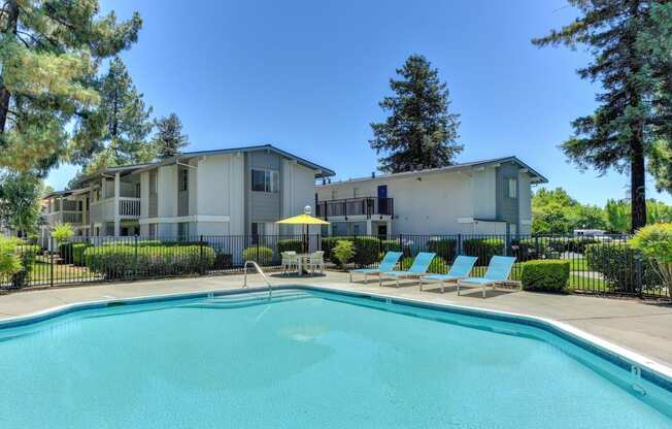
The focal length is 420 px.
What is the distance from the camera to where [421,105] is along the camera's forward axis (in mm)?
45906

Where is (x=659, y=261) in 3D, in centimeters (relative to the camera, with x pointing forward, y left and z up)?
(1018, -788, -114)

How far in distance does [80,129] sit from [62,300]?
15260mm

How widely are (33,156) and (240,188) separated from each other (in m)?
9.46

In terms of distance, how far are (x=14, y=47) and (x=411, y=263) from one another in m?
19.0

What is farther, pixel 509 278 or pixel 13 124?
pixel 13 124

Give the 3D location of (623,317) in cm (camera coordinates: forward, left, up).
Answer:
(872, -599, -214)

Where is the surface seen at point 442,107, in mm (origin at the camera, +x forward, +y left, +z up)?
(46469, -11871, 11871)

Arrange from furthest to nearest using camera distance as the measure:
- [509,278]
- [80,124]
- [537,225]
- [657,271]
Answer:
[537,225], [80,124], [509,278], [657,271]

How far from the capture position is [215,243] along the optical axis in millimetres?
21031

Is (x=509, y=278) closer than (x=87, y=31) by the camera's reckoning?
Yes

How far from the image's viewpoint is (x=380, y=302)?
12211 millimetres

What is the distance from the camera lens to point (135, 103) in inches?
1604

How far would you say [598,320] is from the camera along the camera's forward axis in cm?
852

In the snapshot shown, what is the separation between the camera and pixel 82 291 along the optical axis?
1329cm

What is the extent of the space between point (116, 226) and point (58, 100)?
7555 mm

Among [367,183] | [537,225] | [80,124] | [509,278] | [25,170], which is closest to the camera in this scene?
[509,278]

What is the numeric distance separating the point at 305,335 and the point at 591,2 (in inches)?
961

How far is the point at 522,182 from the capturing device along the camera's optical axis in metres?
29.0

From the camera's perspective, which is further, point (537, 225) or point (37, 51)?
point (537, 225)

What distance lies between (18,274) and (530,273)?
53.3 ft

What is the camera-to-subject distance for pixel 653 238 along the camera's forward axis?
10.0m

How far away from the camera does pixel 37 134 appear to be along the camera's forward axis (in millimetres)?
18391
